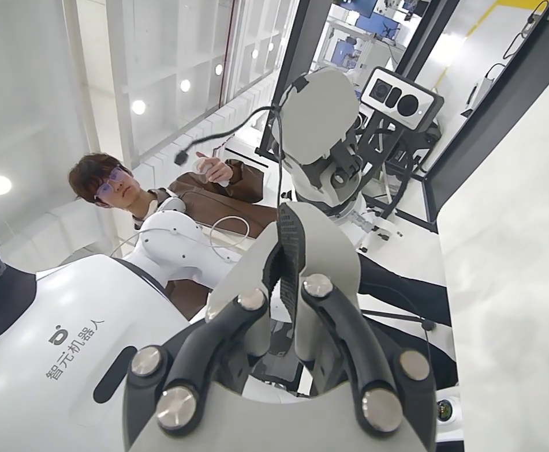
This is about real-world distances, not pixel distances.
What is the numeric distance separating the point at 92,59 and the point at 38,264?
2.328 m

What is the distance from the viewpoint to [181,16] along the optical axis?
3.343 metres

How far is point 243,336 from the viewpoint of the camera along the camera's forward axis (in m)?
0.079

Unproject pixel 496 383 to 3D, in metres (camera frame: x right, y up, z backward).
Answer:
(0.233, -0.168, -0.280)

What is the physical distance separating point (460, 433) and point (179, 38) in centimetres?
445.7

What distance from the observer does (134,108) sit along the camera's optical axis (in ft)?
11.323

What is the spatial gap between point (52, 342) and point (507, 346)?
0.507 metres

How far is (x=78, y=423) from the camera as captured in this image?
31.7 cm

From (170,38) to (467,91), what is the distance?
3.511 m

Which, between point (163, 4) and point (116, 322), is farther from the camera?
point (163, 4)

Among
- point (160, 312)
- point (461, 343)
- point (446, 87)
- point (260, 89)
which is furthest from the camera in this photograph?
point (260, 89)

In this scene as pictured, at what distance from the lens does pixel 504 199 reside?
0.364 metres

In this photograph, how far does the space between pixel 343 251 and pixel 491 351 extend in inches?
13.06

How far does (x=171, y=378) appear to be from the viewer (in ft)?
0.216

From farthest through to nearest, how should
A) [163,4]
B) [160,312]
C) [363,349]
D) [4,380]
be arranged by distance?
[163,4] → [160,312] → [4,380] → [363,349]

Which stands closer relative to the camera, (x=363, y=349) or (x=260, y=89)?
(x=363, y=349)

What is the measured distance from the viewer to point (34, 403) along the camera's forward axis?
307mm

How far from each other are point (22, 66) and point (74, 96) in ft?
1.910

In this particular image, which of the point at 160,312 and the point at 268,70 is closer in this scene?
the point at 160,312

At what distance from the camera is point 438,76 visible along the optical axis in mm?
2174

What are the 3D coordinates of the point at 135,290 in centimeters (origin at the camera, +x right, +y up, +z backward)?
(-19.8, -9.3, -42.3)

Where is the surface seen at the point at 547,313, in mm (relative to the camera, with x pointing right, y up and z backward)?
(266, -88, -250)

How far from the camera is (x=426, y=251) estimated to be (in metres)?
1.541
